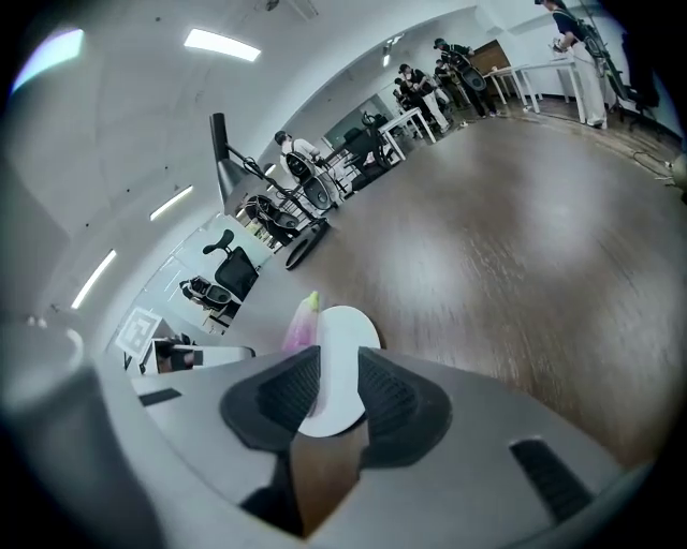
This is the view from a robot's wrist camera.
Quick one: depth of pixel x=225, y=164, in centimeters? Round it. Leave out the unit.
37
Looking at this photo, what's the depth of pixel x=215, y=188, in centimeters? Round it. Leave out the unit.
343
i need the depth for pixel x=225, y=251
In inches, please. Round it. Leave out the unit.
52
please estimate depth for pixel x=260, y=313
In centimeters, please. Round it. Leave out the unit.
47
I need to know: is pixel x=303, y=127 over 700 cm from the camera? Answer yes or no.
no
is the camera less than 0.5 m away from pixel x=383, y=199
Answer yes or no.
yes
